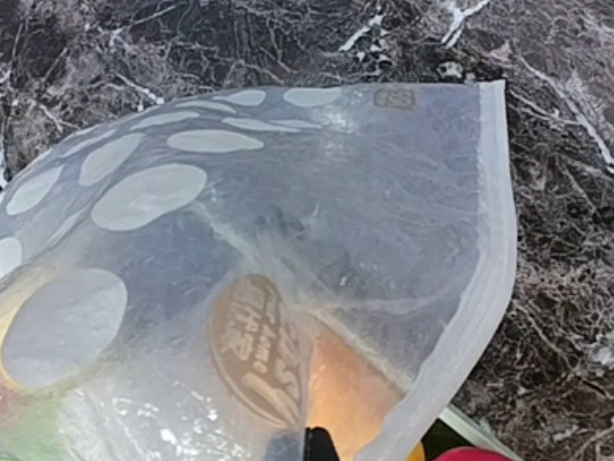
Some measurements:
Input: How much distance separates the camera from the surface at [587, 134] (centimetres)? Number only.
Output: 29.9
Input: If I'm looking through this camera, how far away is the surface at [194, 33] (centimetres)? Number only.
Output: 40.6
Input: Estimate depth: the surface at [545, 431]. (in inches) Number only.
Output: 11.0
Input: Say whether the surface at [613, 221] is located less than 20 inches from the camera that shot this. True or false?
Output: true
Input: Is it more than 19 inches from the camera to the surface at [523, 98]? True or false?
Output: false
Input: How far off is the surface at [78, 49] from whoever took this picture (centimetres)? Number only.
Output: 44.9
